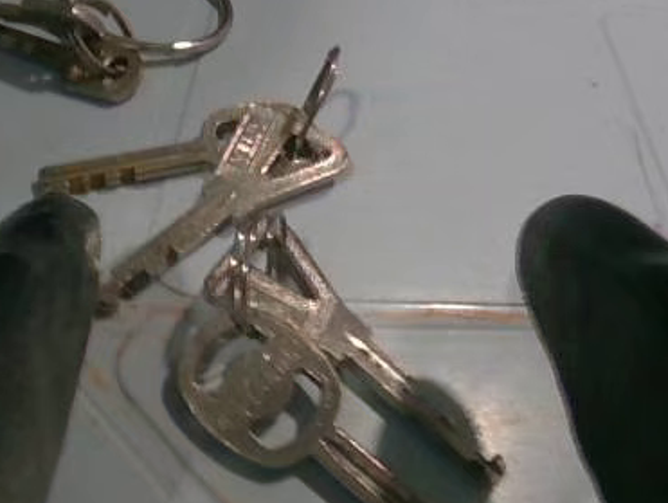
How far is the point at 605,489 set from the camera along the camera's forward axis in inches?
3.70

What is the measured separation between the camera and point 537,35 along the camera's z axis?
18.6 centimetres

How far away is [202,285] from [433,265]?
4.1 cm

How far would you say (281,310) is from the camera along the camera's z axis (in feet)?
0.39

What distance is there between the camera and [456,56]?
0.568ft

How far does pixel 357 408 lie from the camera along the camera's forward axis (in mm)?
116

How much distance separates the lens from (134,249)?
0.398 ft

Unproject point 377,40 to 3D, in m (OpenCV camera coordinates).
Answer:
(0.010, -0.050, 0.170)

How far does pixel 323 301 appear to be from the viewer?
12.2 centimetres

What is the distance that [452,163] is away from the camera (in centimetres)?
14.9

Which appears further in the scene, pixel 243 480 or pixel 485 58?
pixel 485 58

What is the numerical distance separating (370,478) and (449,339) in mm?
29

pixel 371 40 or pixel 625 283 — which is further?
pixel 371 40

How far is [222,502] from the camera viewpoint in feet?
0.34

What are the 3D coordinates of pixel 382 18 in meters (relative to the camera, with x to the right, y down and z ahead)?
(0.012, -0.057, 0.177)

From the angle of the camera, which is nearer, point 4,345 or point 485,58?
point 4,345

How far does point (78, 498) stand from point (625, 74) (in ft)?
0.51

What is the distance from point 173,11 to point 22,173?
0.06 meters

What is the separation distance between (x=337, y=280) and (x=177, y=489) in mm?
43

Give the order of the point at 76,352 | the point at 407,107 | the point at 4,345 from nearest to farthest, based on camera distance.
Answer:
the point at 4,345, the point at 76,352, the point at 407,107

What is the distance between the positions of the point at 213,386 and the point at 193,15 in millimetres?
93

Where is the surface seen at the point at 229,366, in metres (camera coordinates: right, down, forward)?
(-0.016, 0.017, 0.109)

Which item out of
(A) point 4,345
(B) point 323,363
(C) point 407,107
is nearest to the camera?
(A) point 4,345
